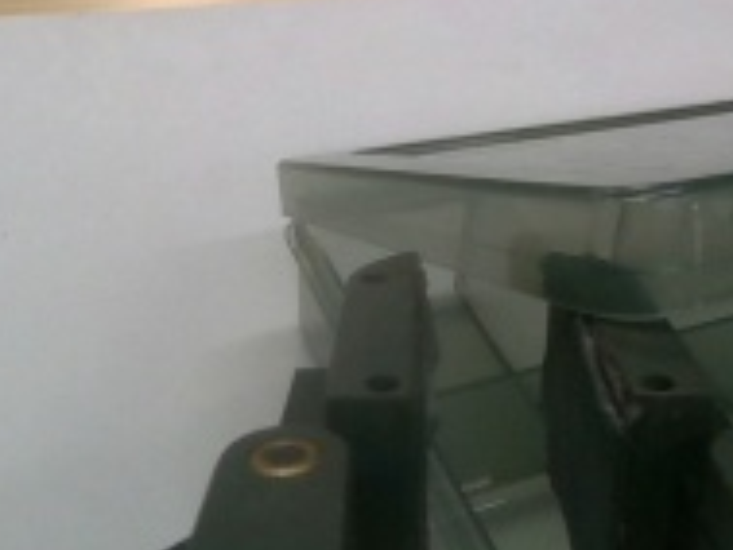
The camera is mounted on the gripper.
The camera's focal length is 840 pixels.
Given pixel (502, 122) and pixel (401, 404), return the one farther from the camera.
Measured from the camera, the farther of pixel (502, 122) and pixel (401, 404) is pixel (502, 122).

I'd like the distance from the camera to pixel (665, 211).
From where the picture was taken, pixel (665, 211) is about 80 millimetres away.

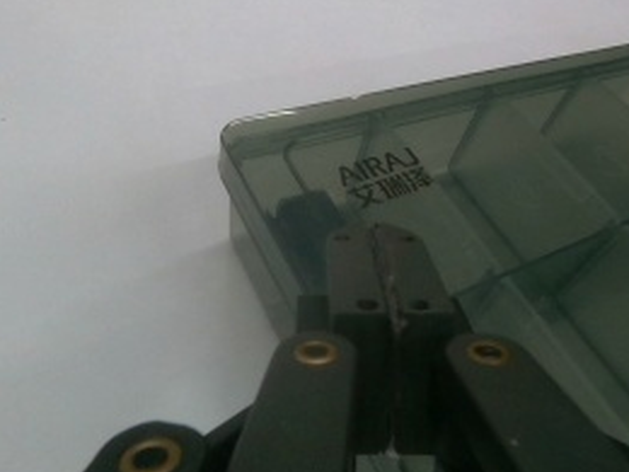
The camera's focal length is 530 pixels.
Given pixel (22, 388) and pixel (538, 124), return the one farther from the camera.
Measured from the camera, the farther of pixel (22, 388) and pixel (538, 124) is pixel (538, 124).

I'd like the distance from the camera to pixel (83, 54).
From where the picture was taken, pixel (83, 54) is about 220 millimetres away.

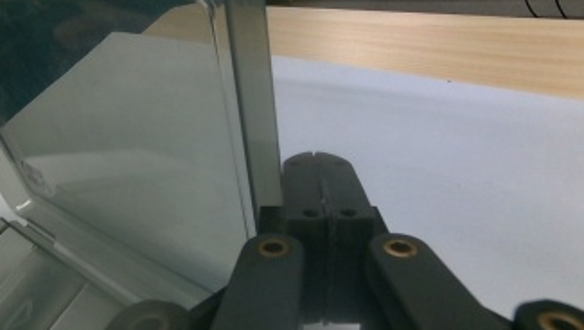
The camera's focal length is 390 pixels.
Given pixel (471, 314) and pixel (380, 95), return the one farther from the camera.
Measured from the camera, the farther of pixel (471, 314) and pixel (380, 95) is pixel (380, 95).

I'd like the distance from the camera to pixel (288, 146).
From where the picture was taken, pixel (288, 146) is about 249 millimetres away.

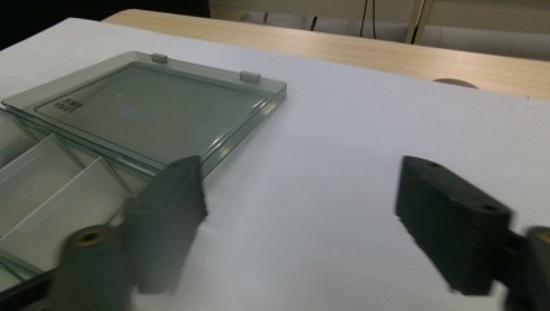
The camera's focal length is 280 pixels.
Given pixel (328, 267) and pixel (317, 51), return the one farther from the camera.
Measured from the camera, the farther of pixel (328, 267) and pixel (317, 51) is pixel (317, 51).

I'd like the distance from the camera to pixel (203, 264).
From where the picture was taken, pixel (203, 264) is about 155 millimetres away.

